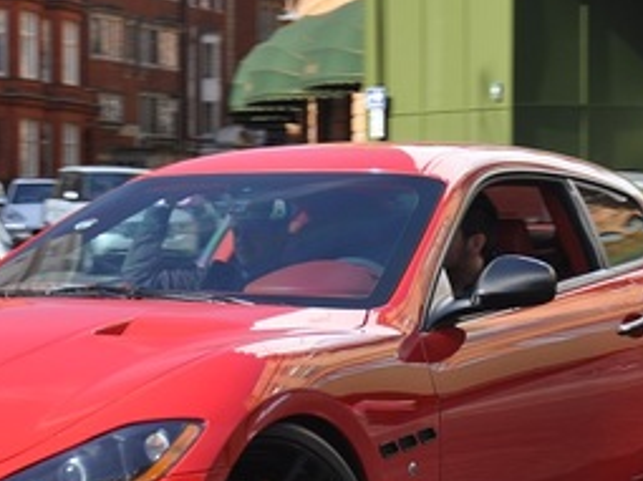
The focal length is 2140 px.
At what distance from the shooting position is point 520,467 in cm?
601

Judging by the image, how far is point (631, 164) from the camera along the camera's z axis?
34.9 m

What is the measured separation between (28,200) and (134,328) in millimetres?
37287

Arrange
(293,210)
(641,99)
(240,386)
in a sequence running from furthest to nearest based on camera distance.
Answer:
(641,99) > (293,210) > (240,386)

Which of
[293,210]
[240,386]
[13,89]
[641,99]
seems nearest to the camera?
[240,386]

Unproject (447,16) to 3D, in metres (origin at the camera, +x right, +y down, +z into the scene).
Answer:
(2.09, -3.74, 35.93)

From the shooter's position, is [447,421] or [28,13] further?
[28,13]

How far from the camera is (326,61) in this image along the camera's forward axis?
130 ft

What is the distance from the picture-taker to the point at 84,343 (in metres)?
5.25

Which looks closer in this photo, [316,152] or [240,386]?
[240,386]

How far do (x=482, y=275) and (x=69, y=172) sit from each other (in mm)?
30970

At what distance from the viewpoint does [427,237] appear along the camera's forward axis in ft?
19.7

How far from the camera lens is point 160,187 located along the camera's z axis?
6551 mm

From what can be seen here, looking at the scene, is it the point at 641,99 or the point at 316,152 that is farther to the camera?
the point at 641,99

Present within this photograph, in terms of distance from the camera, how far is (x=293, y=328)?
5449mm

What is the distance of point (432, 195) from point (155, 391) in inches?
61.2

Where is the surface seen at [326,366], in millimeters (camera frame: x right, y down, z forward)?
(12, 310, 5288)

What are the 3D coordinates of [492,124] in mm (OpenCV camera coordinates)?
(2736, -1860, 34649)

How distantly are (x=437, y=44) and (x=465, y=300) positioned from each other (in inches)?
1201

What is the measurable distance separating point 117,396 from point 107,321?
0.64 m

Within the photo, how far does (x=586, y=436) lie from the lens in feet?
20.8

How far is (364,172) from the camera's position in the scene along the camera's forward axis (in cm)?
633

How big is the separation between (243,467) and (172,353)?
1.06 feet
